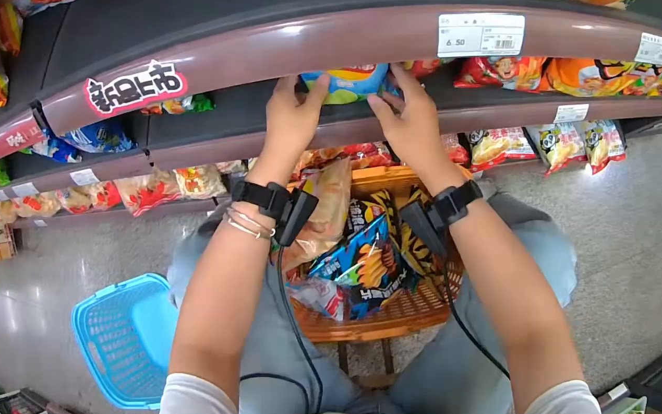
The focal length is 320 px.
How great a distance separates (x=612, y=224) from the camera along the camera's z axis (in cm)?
75.4

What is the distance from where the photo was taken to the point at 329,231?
1.576 feet

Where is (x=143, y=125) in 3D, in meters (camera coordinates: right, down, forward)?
(-0.329, -0.127, 0.477)

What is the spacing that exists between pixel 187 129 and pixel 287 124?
10.07 inches

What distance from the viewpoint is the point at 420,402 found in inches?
16.10

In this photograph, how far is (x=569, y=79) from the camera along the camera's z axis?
0.354 meters

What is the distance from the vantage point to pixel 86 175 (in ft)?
1.670

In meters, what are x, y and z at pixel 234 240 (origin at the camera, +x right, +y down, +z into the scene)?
(-0.094, 0.034, 0.305)

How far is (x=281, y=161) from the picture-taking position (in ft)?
1.096

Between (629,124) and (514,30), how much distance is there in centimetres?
78.1

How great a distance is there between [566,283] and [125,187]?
0.892 m

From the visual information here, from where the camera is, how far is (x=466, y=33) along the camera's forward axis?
0.208 meters

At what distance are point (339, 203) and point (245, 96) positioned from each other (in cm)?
22.4

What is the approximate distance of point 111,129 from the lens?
0.437 meters

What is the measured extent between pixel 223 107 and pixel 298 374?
41.1 centimetres

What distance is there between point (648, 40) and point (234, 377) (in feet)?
1.854

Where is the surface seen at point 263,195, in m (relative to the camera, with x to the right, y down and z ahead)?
(-0.070, -0.011, 0.329)

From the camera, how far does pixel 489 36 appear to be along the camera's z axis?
20.7 centimetres
